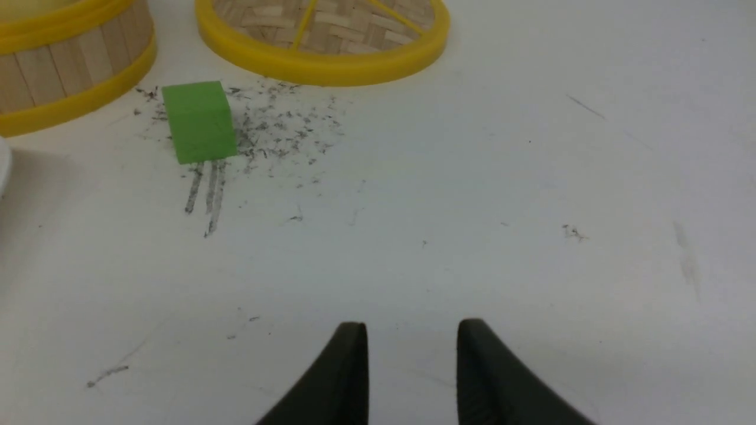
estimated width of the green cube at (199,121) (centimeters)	3.4
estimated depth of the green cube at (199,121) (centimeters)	29.9
